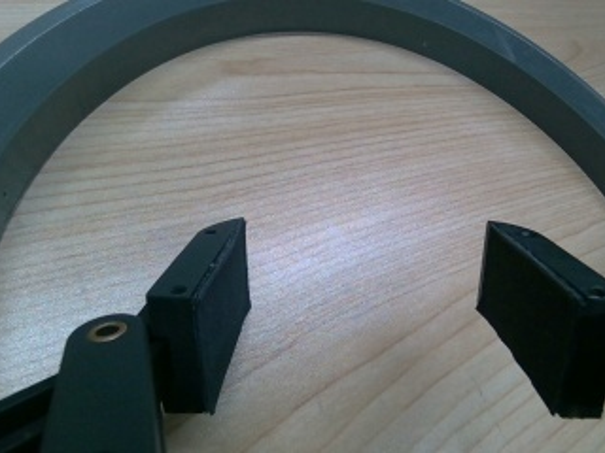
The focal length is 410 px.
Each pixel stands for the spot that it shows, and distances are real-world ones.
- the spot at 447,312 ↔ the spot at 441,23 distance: 12cm
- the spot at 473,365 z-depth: 12cm
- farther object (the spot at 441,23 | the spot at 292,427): The spot at 441,23
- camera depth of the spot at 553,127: 18cm
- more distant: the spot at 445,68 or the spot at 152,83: The spot at 445,68
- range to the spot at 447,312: 12cm
